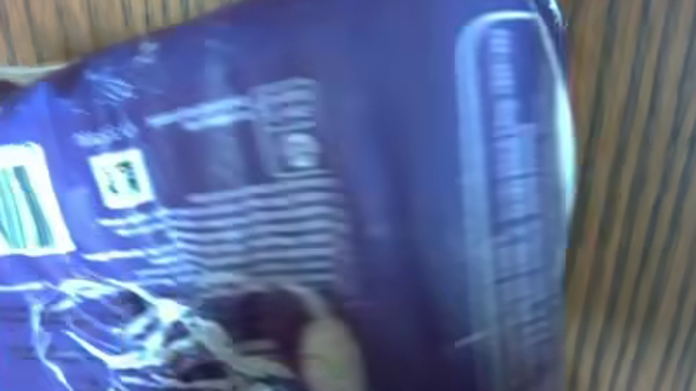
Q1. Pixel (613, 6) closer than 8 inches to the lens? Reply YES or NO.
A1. YES

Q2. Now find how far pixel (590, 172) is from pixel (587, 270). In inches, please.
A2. distance from pixel (587, 270) to pixel (590, 172) is roughly 0.9 inches

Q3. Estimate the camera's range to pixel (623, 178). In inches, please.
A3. The camera sees pixel (623, 178) at a depth of 4.7 inches.

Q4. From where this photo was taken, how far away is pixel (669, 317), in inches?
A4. Pixel (669, 317) is at a depth of 5.0 inches.

